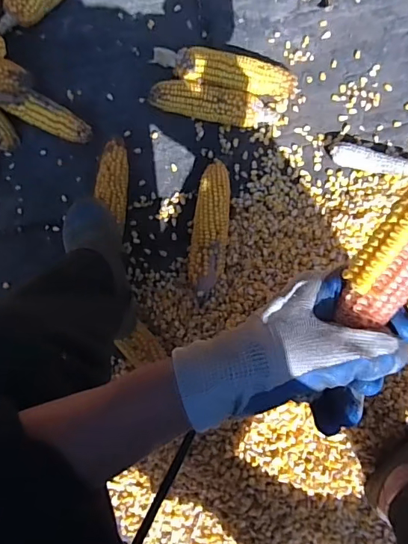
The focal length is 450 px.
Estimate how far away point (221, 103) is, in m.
0.720
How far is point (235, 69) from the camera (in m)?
0.718
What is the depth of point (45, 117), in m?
0.759
